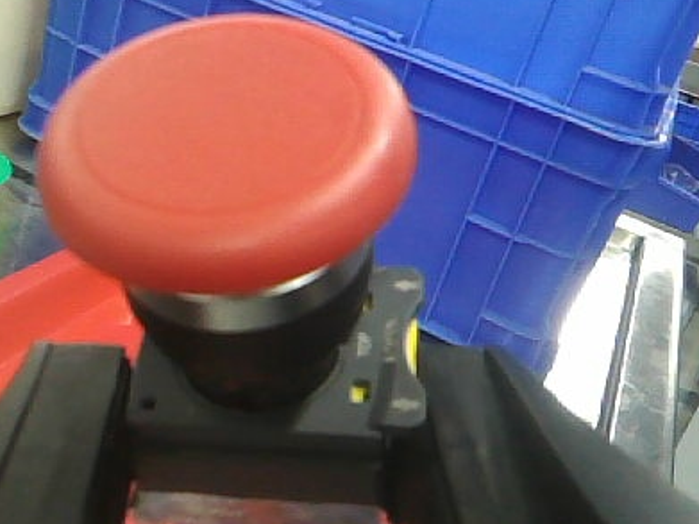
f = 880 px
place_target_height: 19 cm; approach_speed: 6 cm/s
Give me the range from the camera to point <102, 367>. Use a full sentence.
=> The estimated depth of point <102, 367> from the camera is 110 mm.
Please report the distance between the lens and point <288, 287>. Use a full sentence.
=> The depth of point <288, 287> is 86 mm.
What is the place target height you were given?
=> The place target height is 19 cm.
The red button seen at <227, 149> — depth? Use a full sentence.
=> From where the picture was taken, the red button seen at <227, 149> is about 81 mm away.
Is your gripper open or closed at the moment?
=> The gripper is open, with its dark jaws apart on either side of the black base.
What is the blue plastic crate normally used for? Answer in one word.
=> Storage
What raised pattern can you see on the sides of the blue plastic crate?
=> The crate's sides have raised ribs that cross to form a grid.
